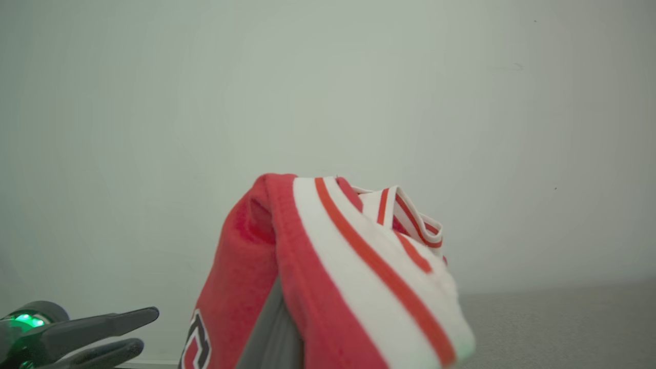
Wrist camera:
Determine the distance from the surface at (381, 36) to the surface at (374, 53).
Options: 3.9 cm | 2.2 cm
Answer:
3.9 cm
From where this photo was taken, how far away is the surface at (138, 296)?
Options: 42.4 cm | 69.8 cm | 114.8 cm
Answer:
69.8 cm
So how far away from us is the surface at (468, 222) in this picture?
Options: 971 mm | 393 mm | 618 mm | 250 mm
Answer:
618 mm
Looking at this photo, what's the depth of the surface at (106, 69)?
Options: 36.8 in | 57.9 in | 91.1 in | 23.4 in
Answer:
23.4 in
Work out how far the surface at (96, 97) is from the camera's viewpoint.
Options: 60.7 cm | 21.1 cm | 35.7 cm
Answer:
60.7 cm
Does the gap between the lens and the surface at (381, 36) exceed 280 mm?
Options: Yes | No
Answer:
Yes
